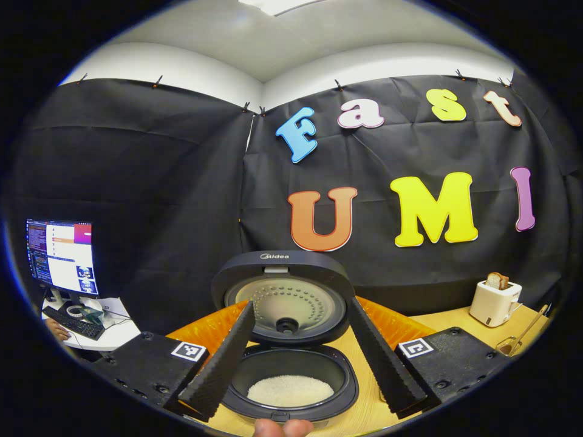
Prompt: Tell me if the spot at pixel [243, 332] is beyond 60 mm from the camera.
Response: Yep

Prompt: From where this photo was taken, how far away is the spot at pixel [272, 179]?
Response: 922 mm

Prompt: Is the gap between the camera and the spot at pixel [390, 325] smaller than 200 mm?
Response: Yep

Prompt: distance from camera to the spot at pixel [183, 149]?
Response: 763 mm

Prompt: closer one? the spot at pixel [214, 333] / the spot at pixel [424, 154]
Response: The spot at pixel [214, 333]

